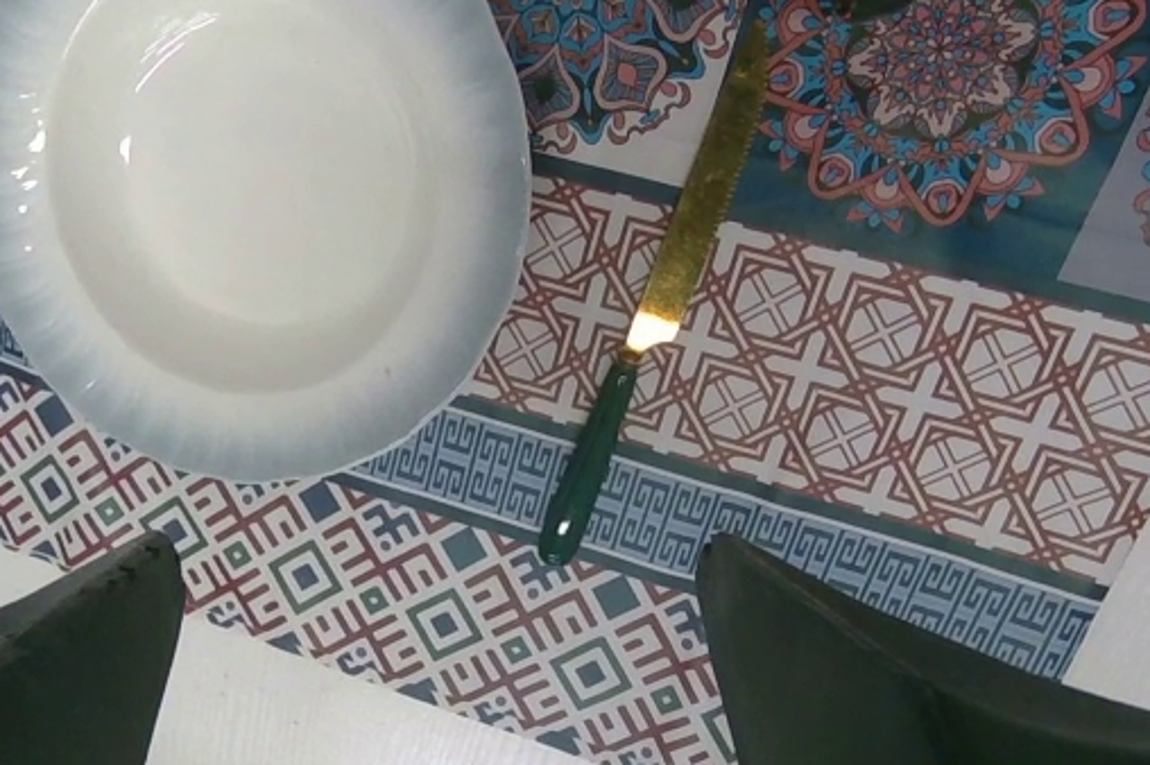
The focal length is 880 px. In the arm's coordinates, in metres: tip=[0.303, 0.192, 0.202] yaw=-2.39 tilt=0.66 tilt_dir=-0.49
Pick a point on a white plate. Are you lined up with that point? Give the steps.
White plate: pixel (243, 123)
Where the gripper would land if lowered vertically: (567, 367)
Offset right in the picture ≈ -0.117 m
Offset up in the picture ≈ 0.085 m
Picture right, in the arm's axes = (cos(yaw), sin(yaw)) = (cos(-2.39), sin(-2.39)) = (-0.731, -0.683)
Picture up, in the arm's axes = (-sin(yaw), cos(yaw)) = (0.683, -0.731)
Move = offset right × picture right + offset up × picture up = -0.117 × (-0.731, -0.683) + 0.085 × (0.683, -0.731) = (0.144, 0.018) m
New position = tip + move = (0.303, 0.192) + (0.144, 0.018) = (0.447, 0.210) m
Distance to move = √(0.144² + 0.018²) = 0.145 m
Lined up (within 0.02 m)? 0.145 ≥ 0.02, so no
